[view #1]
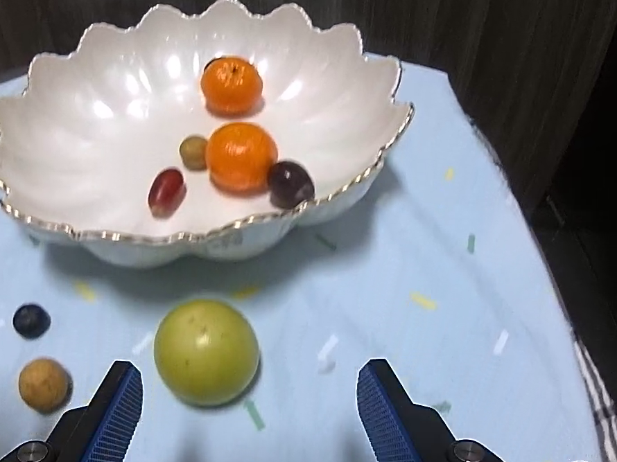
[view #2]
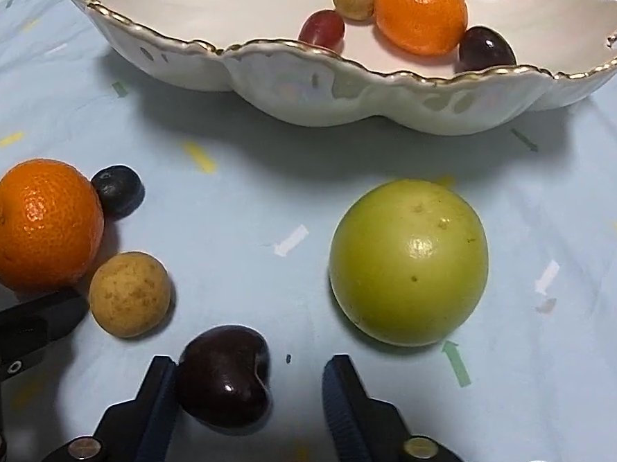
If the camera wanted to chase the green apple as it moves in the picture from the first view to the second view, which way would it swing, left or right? Right.
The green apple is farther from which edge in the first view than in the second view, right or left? Right.
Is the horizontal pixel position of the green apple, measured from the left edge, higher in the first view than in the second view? No.
